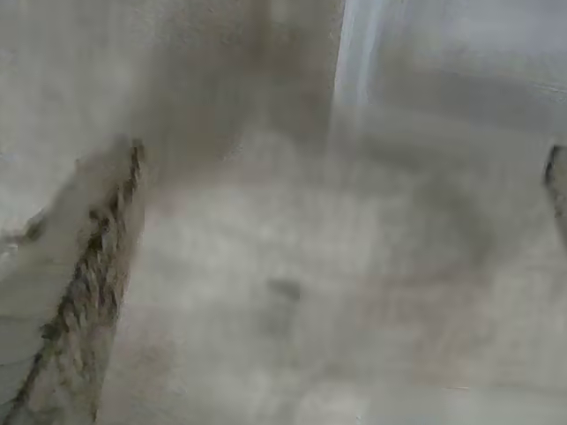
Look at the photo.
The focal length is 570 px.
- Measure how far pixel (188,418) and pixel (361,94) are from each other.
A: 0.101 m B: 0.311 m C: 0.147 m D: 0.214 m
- D
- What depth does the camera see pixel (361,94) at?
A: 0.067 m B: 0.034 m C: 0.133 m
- C
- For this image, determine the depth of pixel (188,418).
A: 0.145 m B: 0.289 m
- B
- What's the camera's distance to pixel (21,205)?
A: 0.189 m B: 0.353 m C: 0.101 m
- A
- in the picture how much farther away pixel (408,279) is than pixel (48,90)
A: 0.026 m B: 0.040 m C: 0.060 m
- A
